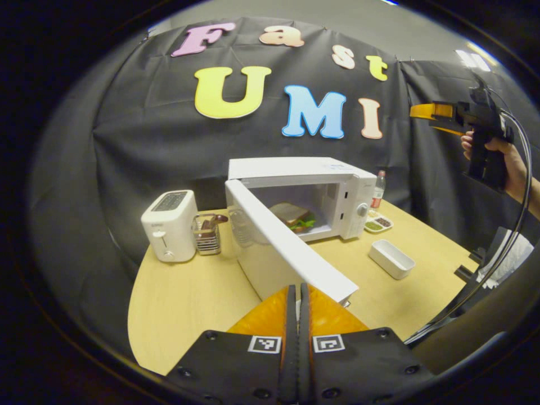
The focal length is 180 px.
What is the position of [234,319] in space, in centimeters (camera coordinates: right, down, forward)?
(-9.3, 30.5, 33.0)

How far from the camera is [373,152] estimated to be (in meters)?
0.971

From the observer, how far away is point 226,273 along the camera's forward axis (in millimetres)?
482

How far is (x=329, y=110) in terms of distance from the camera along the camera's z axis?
832mm

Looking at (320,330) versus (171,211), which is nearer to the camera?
(320,330)

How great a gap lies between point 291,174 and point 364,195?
25.9 centimetres

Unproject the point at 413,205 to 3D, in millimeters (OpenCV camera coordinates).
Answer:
(1045, 15, 1013)

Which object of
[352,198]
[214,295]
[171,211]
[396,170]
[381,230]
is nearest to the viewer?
[214,295]

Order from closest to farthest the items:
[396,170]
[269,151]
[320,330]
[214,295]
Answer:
[320,330] < [214,295] < [269,151] < [396,170]

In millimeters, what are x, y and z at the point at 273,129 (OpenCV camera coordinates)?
(6, -399, 800)

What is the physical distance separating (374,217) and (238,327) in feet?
2.760

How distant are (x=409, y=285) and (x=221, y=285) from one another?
0.560m

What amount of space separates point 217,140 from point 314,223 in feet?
1.897

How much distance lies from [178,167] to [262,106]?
19.71 inches

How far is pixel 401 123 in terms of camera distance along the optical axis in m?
0.910

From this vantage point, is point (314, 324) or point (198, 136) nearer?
point (314, 324)

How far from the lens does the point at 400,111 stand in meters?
0.882

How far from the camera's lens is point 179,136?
0.674 m

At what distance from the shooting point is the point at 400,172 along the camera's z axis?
100.2 cm

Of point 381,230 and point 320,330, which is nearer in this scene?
point 320,330

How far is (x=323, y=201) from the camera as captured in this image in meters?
0.649

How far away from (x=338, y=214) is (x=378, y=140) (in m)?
0.779

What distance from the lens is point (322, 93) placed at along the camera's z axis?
0.783 metres
